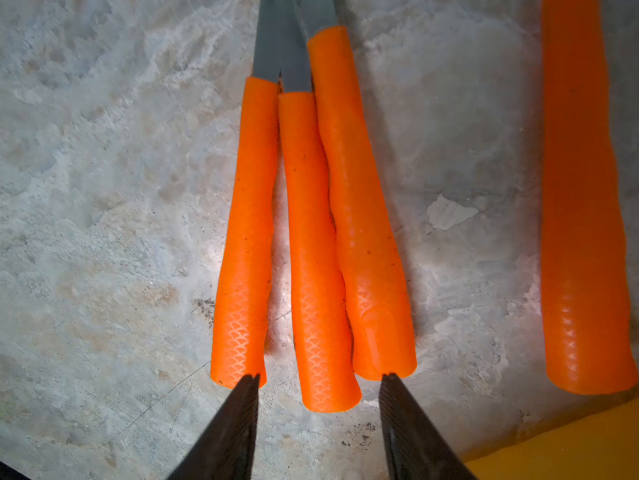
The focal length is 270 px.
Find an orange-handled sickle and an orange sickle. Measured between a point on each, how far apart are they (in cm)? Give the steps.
Orange-handled sickle: pixel (589, 358), depth ≈ 10.9 cm
Orange sickle: pixel (370, 261), depth ≈ 11.8 cm
Gap across the image ≈ 9.2 cm
Depth gap = 11.8 - 10.9 = 0.9 cm
Total distance = √(gap across the image² + depth gap²) = √(9.2² + 0.9²) = 9.2 cm
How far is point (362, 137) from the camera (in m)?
0.111
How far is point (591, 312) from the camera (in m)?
0.106
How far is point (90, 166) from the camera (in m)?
0.149
